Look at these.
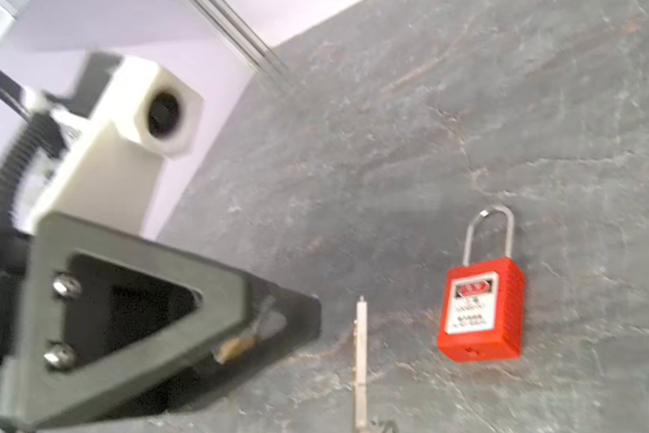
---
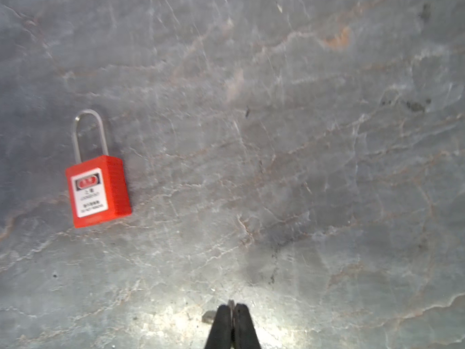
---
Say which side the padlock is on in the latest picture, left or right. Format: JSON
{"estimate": "left"}

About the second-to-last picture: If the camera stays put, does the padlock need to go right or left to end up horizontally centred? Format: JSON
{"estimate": "left"}

